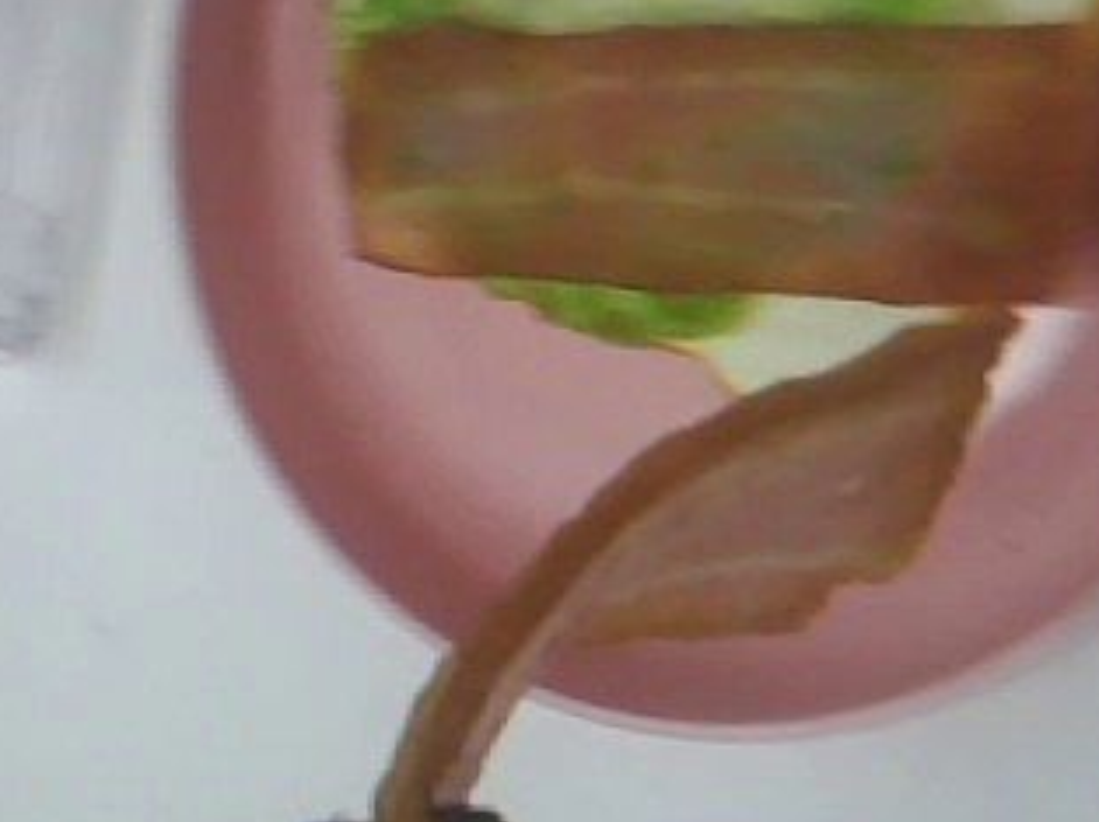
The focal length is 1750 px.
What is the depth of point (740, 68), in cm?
28.3
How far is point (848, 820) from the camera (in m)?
0.31
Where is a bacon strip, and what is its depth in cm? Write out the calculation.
Pixel: (799, 159)
Edge pixels: (728, 29), (728, 288)
Span in the image = 288 - 29 = 259 px
Real span: about 4.2 cm
Depth = focal length * real span / span in the image = 1750 * 4.2 / 259 = 28.4 cm
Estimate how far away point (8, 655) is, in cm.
41.2
